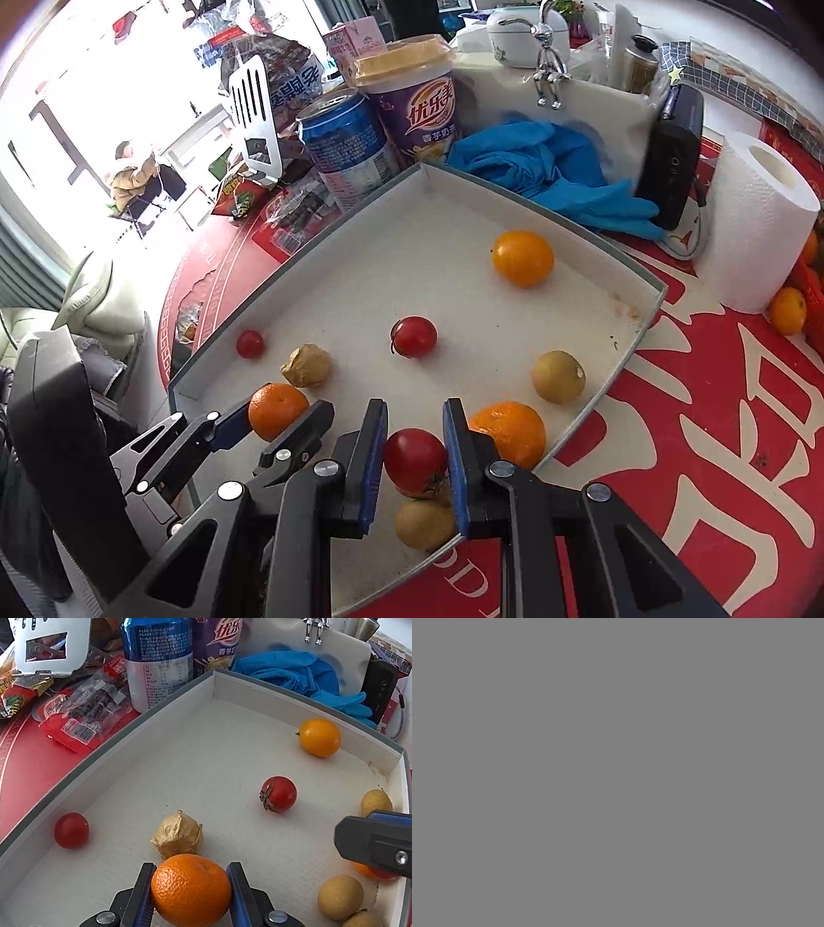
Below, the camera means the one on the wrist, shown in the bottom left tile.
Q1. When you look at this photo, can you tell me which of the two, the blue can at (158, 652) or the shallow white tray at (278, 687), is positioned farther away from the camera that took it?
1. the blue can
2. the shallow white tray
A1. 2. the shallow white tray

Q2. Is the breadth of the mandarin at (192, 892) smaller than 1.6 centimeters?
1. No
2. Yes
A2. 1. No

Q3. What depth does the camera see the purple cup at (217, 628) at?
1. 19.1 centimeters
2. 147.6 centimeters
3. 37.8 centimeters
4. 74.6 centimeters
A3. 1. 19.1 centimeters

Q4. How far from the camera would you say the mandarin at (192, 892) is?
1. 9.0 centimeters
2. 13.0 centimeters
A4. 1. 9.0 centimeters

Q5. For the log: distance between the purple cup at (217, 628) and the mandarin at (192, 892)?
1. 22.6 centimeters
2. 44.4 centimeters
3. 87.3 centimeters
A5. 1. 22.6 centimeters

